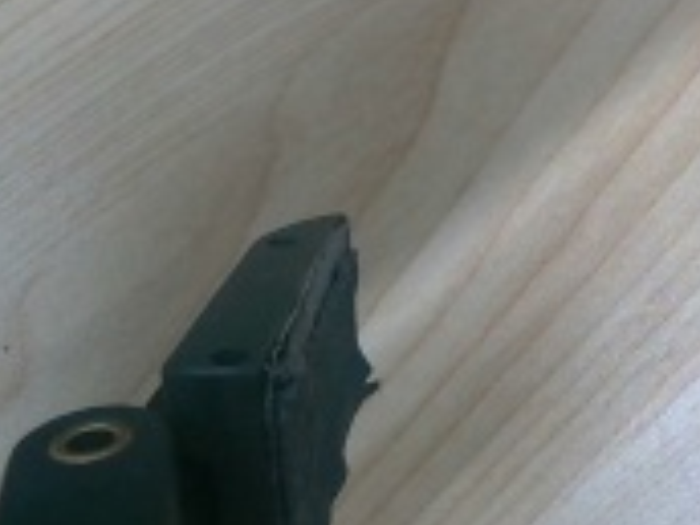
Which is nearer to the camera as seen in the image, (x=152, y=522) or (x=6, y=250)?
(x=152, y=522)

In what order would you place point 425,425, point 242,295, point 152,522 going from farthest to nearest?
point 425,425 > point 242,295 > point 152,522

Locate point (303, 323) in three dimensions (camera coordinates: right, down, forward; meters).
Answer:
(-0.004, 0.006, 0.090)

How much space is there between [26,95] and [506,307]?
0.088 m

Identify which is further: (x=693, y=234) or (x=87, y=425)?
(x=693, y=234)

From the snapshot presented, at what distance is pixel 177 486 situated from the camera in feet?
0.245

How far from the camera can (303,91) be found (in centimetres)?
15.6

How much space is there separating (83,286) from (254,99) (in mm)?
42

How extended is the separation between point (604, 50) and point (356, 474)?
8.5cm

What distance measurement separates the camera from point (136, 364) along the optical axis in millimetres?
153

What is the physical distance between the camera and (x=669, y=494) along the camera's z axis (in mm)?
142

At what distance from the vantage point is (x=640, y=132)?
15.0 centimetres

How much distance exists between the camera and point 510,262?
149 mm

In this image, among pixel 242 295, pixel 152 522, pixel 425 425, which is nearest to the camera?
pixel 152 522

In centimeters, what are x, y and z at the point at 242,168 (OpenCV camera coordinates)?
(-1.7, -1.6, 15.5)

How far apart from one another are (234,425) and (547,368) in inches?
3.13

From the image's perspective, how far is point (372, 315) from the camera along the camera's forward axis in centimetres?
15.0

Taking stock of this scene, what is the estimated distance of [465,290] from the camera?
149 mm

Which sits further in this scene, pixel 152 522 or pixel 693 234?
pixel 693 234

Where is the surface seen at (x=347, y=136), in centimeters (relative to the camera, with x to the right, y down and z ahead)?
(0.0, -2.1, 15.5)

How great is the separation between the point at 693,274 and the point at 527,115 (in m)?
0.040

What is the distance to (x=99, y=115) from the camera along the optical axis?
0.159m

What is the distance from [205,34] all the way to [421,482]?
0.084m
